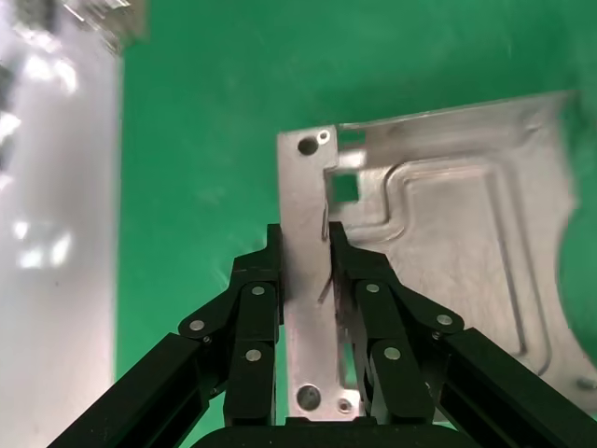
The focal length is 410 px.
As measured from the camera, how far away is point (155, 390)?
85 millimetres

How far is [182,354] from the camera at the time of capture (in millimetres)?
95

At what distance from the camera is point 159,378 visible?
8.8 centimetres

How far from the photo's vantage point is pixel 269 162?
0.233 meters
